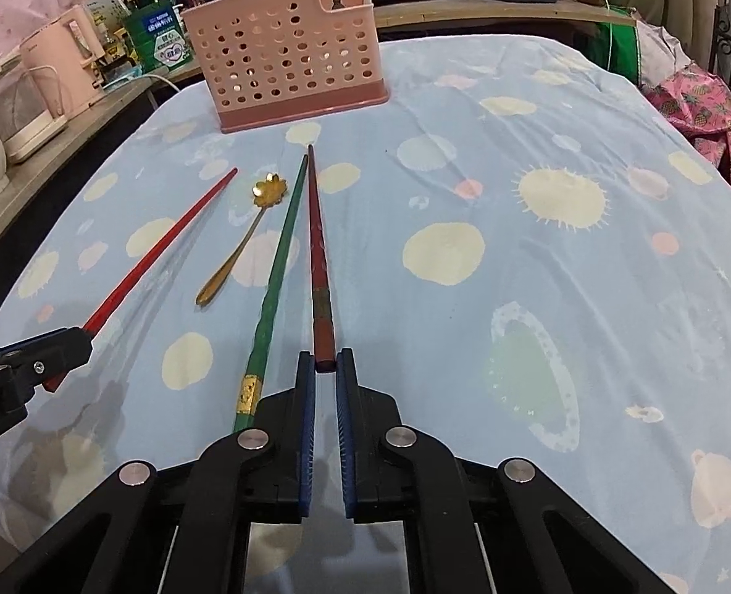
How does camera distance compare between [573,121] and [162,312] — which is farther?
[573,121]

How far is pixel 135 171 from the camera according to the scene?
0.35 meters

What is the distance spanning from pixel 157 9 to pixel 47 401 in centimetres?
85.8

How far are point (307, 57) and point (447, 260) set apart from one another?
0.850ft

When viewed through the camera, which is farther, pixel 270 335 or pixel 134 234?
pixel 134 234

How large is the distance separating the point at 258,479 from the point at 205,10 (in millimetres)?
382

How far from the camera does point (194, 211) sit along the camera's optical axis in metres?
0.27

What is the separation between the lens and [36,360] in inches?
4.21

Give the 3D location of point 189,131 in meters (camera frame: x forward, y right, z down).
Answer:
(0.389, -0.207, -0.196)

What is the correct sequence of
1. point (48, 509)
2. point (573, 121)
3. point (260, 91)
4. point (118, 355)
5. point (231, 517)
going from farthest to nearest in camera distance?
point (260, 91) → point (573, 121) → point (118, 355) → point (48, 509) → point (231, 517)

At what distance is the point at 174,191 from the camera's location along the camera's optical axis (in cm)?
30.6

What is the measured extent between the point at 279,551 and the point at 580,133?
343 millimetres

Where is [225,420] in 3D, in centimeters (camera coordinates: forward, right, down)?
(16.2, -6.3, 5.8)

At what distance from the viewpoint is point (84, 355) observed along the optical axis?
0.14 meters

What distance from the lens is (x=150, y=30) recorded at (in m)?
0.60

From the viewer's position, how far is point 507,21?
58.4cm

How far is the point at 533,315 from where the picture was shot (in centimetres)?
17.2

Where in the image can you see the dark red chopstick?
(317,249)
